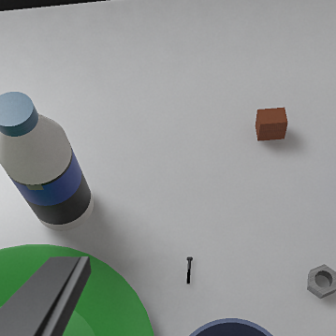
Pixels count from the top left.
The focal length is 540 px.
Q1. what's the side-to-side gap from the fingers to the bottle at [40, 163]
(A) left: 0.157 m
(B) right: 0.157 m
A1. (A) left: 0.157 m

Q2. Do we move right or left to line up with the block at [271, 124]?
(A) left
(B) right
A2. (B) right

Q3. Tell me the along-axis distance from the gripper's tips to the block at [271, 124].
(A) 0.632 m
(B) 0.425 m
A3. (B) 0.425 m

